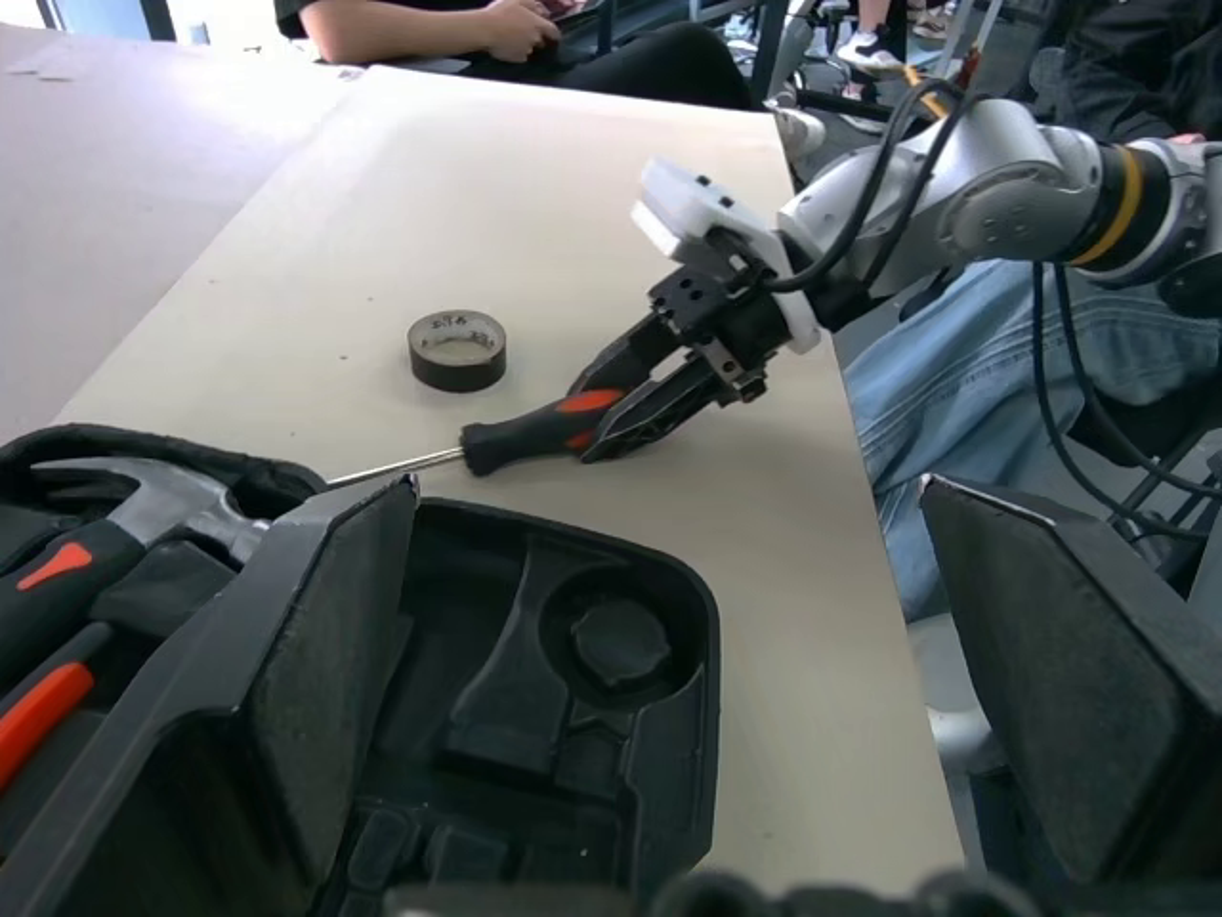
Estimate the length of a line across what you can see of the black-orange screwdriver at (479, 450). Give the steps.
True size ≈ 2.5 cm
Edge pixels: (472, 424), (486, 475)
Apparent size = √((486 − 472)² + (475 − 424)²) = 53 px
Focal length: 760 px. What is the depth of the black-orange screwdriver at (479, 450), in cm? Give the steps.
Depth = focal length × true size ÷ apparent size = 760 × 2.5 ÷ 53 = 35.8 cm
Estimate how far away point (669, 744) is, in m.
0.233
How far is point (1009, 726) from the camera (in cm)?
8.4
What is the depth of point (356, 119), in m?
0.623
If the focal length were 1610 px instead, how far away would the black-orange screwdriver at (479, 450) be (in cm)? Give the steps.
Depth = focal length × true size ÷ apparent size = 1610 × 2.5 ÷ 53 = 75.9 cm
